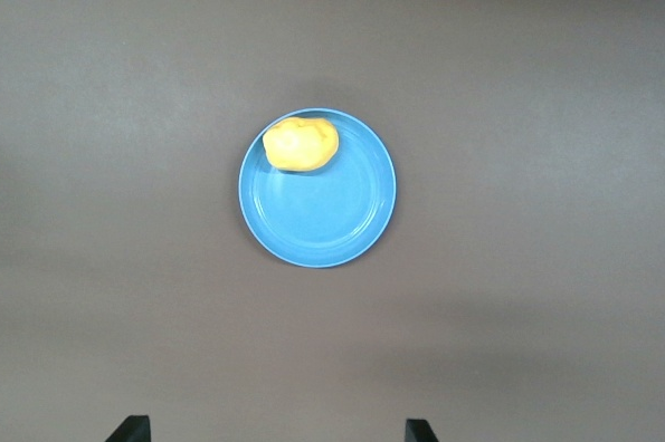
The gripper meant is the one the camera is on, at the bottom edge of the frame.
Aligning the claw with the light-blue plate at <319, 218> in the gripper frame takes 3 centimetres to the right and 8 centimetres up.
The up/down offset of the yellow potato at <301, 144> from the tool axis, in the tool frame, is 17 centimetres up.
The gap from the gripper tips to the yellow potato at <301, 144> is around 40 centimetres.
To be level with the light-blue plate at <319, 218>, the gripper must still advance 41 centimetres.
